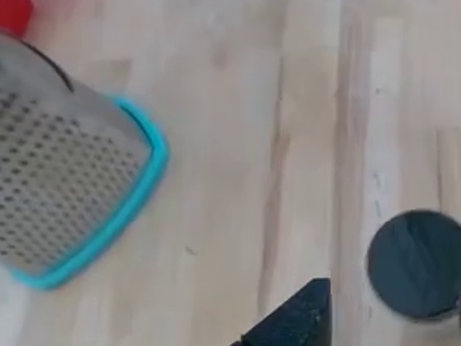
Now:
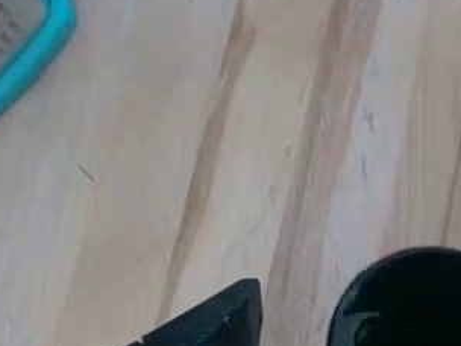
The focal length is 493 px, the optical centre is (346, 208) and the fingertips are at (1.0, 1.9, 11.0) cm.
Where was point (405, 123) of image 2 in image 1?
[399, 174]
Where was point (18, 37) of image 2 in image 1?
[137, 171]
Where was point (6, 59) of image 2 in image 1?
[130, 188]
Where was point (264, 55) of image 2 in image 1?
[298, 152]
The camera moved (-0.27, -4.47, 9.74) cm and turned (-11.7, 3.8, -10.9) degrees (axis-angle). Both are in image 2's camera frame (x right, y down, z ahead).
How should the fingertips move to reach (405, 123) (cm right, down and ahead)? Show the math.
Match in image 1: (399, 174)
Lens distortion: small
With the camera's turn undone = (399, 174) rotated by (11.7, -3.8, 10.9) degrees = (383, 79)
Parallax in y = 79 − 123 = -44 px
Pixels from centre = 79 − 208 = -129 px
Depth = (focal length × move down − pixels from centre × move ahead) ÷ parallax = (493 × (-4.47) − (-129) × 9.74) ÷ (-44) = (-2203.71 − (-1256.46)) ÷ (-44) = -947.25 ÷ (-44) = 21.5 cm
Right of the camera = (x − centre x) × depth ÷ focal length = (405 − 346) × 21.5 ÷ 493 = 2.6 cm
Down from the camera = (y − centre y) × depth ÷ focal length = (123 − 208) × 21.5 ÷ 493 = -3.7 cm
Offset = (right, down, depth) − fingertips = (2.6, -3.7, 21.5) − (1.0, 1.9, 11.0) = (1.6, -5.6, 10.5) cm
Is that point where the fingertips would close? no
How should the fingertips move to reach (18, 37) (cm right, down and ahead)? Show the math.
Match in image 1: (137, 171)
Lens distortion: small
With the camera's turn undone = (137, 171) rotated by (11.7, -3.8, 10.9) degrees = (108, 18)
Parallax in x = 108 − 18 = 90 px
Pixels from centre = 108 − 346 = -238 px
Depth = (focal length × move right − pixels from centre × move ahead) ÷ parallax = (493 × (-0.27) − (-238) × 9.74) ÷ 90 = (-133.11 − (-2318.12)) ÷ 90 = 2185.01 ÷ 90 = 24.3 cm
Right of the camera ≈ -16.4 cm
Down from the camera ≈ -8.6 cm
Offset = (right, down, depth) − fingertips = (-16.4, -8.6, 24.3) − (1.0, 1.9, 11.0) = (-17.4, -10.5, 13.3) cm
Is that point where the fingertips would close? no
